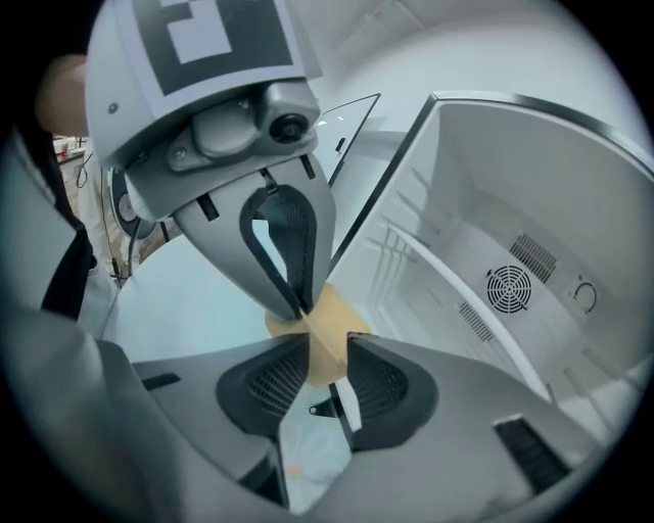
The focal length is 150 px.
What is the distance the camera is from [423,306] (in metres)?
0.31

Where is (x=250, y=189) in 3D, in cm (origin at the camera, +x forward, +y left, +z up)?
(8.8, 4.9, 4.5)

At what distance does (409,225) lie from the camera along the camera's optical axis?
24.3cm

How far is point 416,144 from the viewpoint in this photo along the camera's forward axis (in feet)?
0.52

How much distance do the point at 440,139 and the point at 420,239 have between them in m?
0.18

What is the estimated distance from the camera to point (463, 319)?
0.23 metres

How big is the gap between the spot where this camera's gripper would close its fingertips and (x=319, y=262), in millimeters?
54

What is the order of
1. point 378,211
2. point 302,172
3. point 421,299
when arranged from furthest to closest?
1. point 421,299
2. point 378,211
3. point 302,172

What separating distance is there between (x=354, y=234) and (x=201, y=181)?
0.679ft

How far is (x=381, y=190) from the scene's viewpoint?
0.20 metres

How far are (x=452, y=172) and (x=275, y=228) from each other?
0.29 m

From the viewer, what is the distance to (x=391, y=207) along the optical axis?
0.696 ft

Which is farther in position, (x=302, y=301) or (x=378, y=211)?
(x=378, y=211)

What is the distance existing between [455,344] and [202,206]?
41.2 centimetres

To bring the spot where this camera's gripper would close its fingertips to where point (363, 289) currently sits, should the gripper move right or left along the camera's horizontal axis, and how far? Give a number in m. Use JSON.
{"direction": "right", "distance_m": 0.084}

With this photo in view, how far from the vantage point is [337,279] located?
0.28 meters

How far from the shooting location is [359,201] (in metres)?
1.16

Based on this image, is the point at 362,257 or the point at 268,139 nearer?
the point at 268,139

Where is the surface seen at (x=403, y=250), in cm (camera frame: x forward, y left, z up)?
(28.1, -14.7, 1.7)

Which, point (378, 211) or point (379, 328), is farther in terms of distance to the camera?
point (379, 328)

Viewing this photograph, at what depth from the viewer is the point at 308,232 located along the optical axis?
11.8cm

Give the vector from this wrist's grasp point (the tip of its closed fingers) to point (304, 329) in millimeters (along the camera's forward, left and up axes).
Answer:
(10, 12, -3)

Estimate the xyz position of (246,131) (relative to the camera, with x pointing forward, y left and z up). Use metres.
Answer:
(0.064, 0.044, 0.071)

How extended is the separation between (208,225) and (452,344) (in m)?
0.40

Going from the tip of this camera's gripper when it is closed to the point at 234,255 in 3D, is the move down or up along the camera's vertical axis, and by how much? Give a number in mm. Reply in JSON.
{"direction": "up", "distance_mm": 55}

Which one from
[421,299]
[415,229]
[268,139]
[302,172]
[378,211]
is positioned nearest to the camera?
[268,139]

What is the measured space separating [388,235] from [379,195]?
7.1 cm
